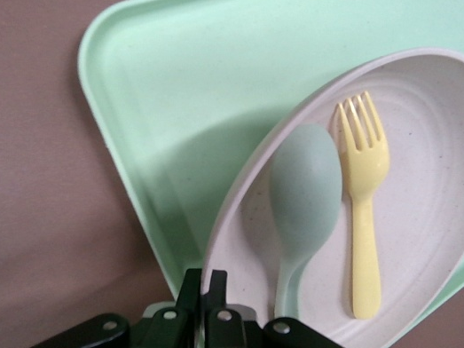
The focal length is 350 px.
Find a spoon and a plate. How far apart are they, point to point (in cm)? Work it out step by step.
Spoon: at (306, 180), depth ≈ 14.9 cm
Plate: at (434, 98), depth ≈ 17.0 cm
Difference across the image ≈ 8.0 cm
Depth difference = 17.0 − 14.9 = 2.1 cm
Distance = √(difference across the image² + depth difference²) = √(8.0² + 2.1²) = 8.3 cm
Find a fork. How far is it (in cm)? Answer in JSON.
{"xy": [363, 154], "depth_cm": 17.0}
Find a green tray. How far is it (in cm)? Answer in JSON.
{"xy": [192, 71], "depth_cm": 18.6}
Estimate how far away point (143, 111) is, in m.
0.18
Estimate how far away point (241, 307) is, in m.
0.13
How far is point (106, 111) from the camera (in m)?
0.17
